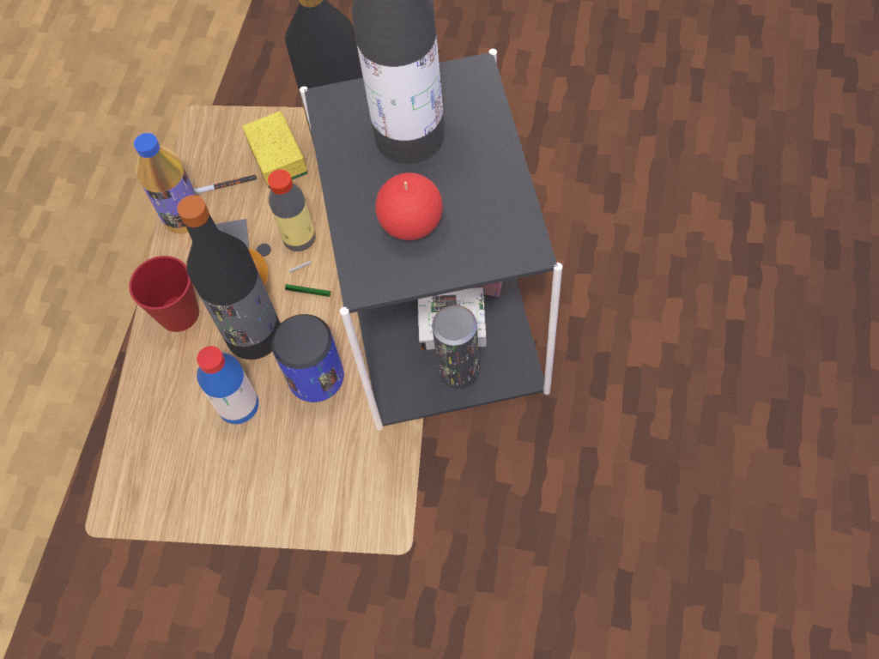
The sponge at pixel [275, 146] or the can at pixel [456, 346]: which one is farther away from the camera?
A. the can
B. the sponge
B
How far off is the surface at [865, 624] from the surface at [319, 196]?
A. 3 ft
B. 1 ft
A
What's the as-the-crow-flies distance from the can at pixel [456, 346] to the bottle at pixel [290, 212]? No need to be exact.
1 ft
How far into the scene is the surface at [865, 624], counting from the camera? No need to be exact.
4 ft
